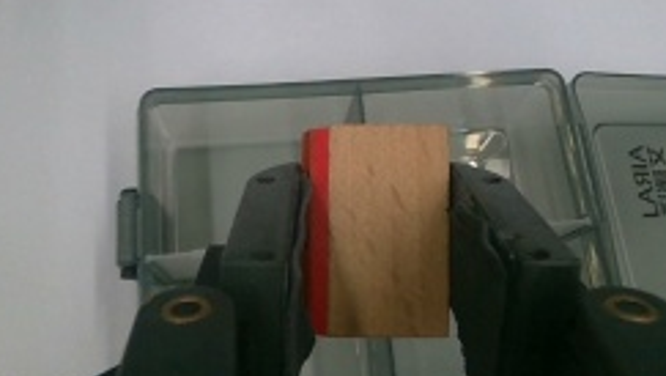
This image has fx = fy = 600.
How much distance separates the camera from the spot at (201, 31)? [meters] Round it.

0.22 meters

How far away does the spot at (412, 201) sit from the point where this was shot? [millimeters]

87 millimeters

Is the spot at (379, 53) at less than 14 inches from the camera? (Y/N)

Y

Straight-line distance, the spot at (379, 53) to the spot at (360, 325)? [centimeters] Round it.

16 centimeters

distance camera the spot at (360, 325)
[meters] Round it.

0.09 meters

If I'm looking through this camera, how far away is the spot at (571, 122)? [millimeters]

186 millimeters

